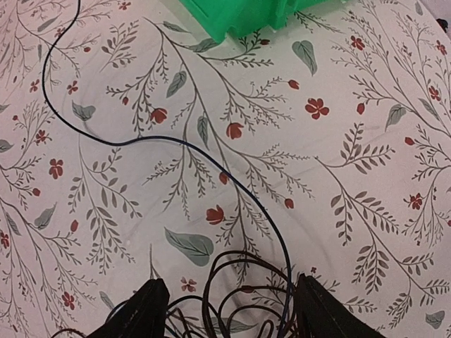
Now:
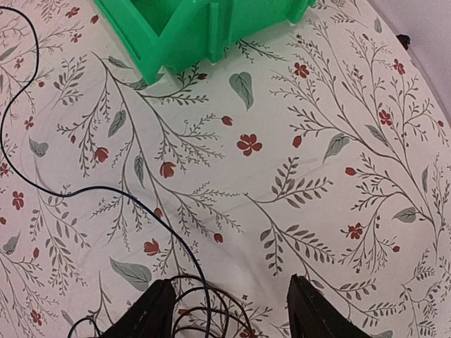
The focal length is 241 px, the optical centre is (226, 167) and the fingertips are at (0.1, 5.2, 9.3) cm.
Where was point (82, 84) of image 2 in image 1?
[135, 47]
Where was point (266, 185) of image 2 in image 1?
[335, 149]
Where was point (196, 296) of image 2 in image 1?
[263, 270]
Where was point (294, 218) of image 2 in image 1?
[362, 184]
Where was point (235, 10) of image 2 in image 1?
out of view
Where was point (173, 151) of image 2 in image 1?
[240, 111]
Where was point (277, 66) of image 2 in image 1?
[336, 37]
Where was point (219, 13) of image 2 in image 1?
out of view
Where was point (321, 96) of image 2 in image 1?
[378, 68]
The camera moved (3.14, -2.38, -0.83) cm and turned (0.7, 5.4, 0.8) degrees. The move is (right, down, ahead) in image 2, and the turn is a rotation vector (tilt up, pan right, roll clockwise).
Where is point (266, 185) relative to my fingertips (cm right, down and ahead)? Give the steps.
In image 1: (335, 149)
Lens distortion: too large to triangulate
Estimated depth ~ 16.7 cm
Right of the camera = (x - centre x) * depth / focal length = (266 - 226) * 16.7 / 241 = 2.8 cm
Down from the camera = (y - centre y) * depth / focal length = (185 - 167) * 16.7 / 241 = 1.2 cm
From the fingertips = (right, down, depth) - fingertips = (2.8, 1.2, 16.7) - (0.1, 5.2, 9.3) = (2.7, -4.0, 7.4) cm
Would the fingertips close on that exact spot? no
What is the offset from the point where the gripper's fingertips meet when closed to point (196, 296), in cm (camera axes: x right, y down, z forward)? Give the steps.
In image 1: (263, 270)
Lens distortion: too large to triangulate
Estimated depth ~ 15.1 cm
Right of the camera ~ -2.1 cm
Down from the camera ~ 9.0 cm
From the fingertips = (right, down, depth) - fingertips = (-2.1, 9.0, 15.1) - (0.1, 5.2, 9.3) = (-2.2, 3.8, 5.8) cm
Would the fingertips close on that exact spot? no
